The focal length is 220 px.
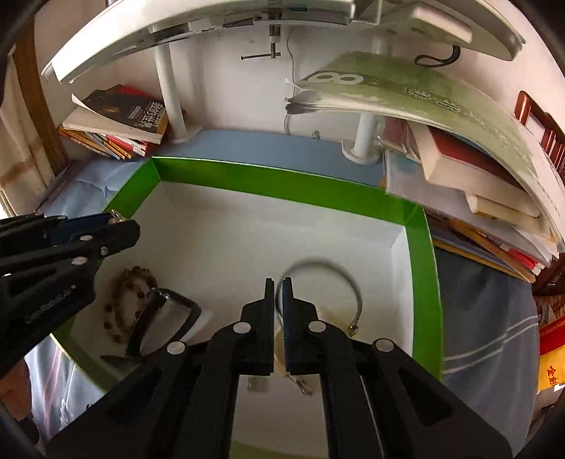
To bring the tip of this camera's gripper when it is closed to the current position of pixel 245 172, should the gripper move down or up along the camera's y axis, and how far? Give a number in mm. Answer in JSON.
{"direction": "up", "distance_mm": 87}

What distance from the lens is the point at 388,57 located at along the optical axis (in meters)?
0.176

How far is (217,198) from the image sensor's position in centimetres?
22.1

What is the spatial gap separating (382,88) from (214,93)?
14.31 inches

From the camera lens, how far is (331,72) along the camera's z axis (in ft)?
0.454

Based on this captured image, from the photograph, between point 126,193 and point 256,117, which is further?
point 256,117

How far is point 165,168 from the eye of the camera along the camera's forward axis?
0.206 metres

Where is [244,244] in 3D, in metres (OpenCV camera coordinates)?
(-0.035, 0.015, 0.218)

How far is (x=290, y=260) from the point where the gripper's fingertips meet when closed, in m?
0.079

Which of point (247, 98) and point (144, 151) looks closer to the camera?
point (144, 151)

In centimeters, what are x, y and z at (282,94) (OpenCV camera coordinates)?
(0.5, -24.6, 34.0)

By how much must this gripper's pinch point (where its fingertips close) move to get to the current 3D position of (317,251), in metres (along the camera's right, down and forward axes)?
(0.037, -0.014, 0.084)

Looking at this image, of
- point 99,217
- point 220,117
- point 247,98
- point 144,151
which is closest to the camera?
point 99,217

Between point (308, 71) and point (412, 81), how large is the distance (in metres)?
0.235

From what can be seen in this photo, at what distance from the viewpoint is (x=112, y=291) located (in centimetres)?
16.6

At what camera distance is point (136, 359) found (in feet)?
0.441

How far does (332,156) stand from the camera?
33.8 cm

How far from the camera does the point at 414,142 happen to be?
0.157 meters

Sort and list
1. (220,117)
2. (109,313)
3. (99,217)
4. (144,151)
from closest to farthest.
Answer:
(99,217)
(109,313)
(144,151)
(220,117)

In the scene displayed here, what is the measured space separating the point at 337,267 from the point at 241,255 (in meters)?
0.094

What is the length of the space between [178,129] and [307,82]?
0.325 meters

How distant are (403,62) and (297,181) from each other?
0.200m

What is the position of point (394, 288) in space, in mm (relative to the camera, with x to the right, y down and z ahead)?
(110, 57, 181)

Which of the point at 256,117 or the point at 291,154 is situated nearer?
the point at 291,154

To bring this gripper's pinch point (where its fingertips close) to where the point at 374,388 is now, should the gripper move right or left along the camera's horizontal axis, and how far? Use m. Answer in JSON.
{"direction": "right", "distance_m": 0.031}

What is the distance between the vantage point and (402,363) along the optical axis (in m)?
0.053
